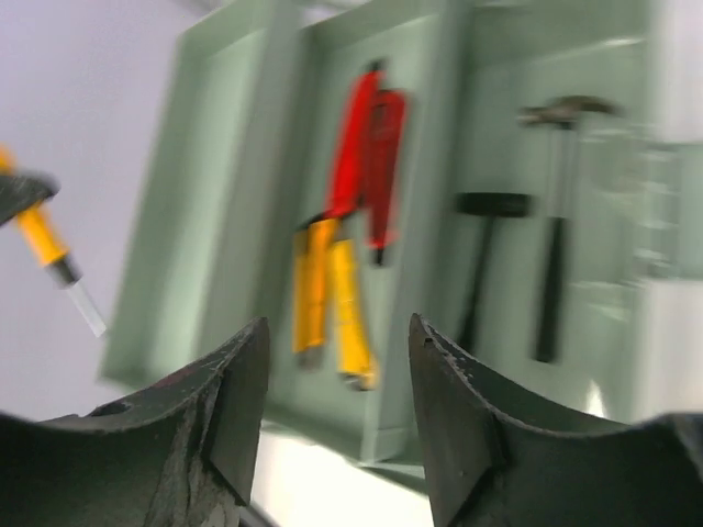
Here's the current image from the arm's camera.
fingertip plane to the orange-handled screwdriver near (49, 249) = 11 centimetres
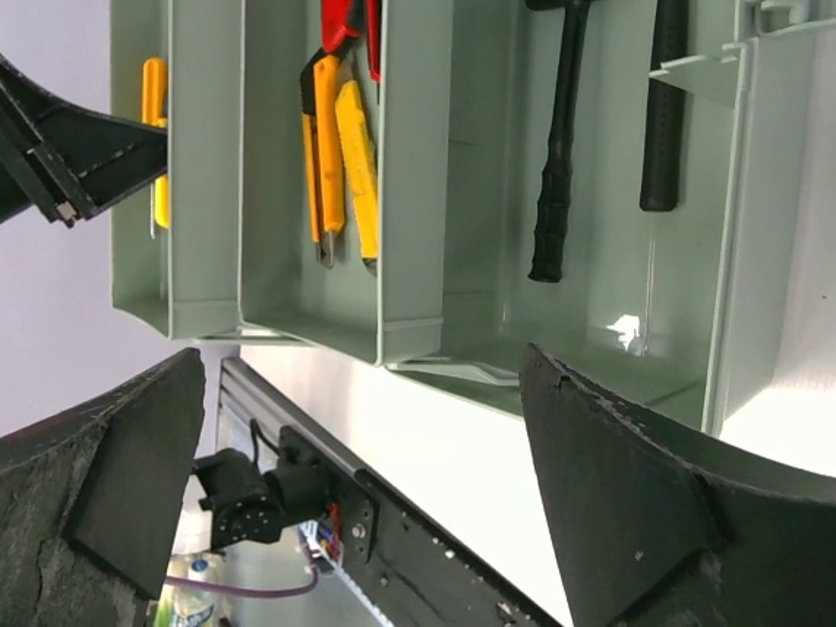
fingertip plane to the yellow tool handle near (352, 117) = 22 centimetres
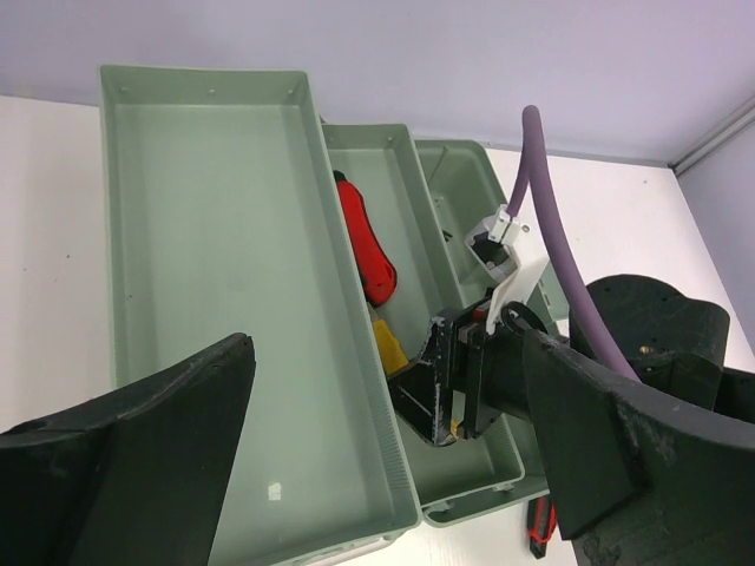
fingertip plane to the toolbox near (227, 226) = 19 centimetres
